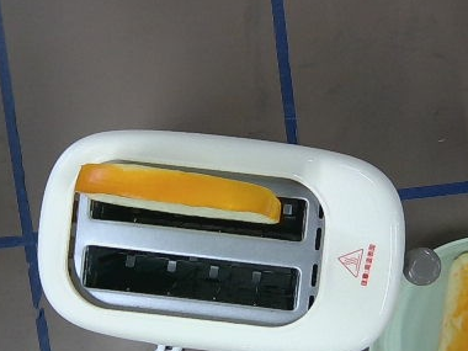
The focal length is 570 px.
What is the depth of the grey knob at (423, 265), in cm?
37.0
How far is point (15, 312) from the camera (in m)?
0.52
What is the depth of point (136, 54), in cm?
49.5
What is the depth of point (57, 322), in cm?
52.0
